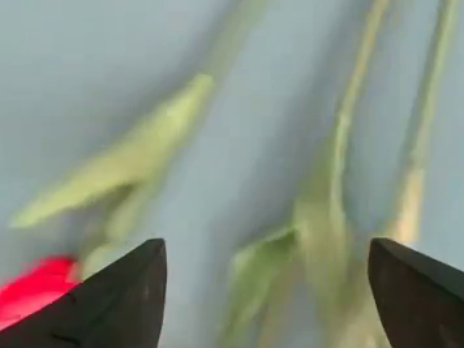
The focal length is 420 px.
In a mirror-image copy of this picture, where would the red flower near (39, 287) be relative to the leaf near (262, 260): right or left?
Right
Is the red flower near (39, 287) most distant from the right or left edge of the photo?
Right
